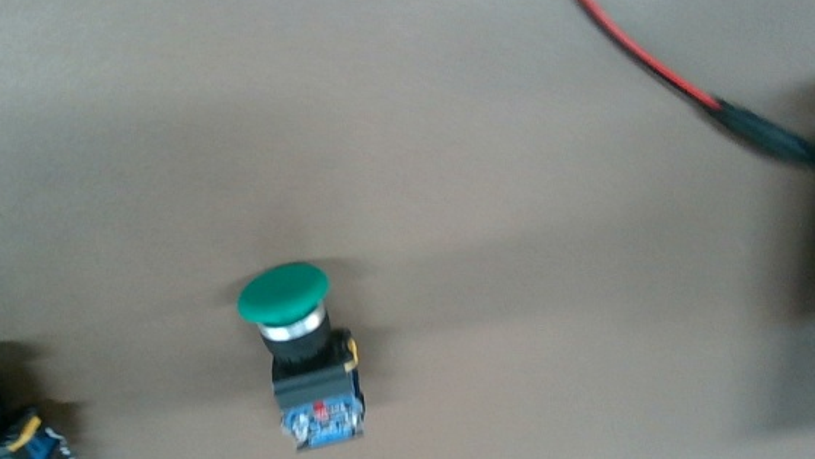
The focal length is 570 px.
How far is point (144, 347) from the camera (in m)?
0.257
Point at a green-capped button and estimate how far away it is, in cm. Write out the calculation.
Location: (285, 293)
Edge pixels: (242, 315), (324, 274)
Size in the image = √((324 − 242)² + (315 − 274)²) = 92 px
True size ≈ 3.7 cm
Distance = focal length × true size ÷ size in the image = 570 × 3.7 ÷ 92 = 22.9 cm
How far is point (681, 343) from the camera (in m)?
0.274
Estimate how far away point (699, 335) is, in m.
0.273
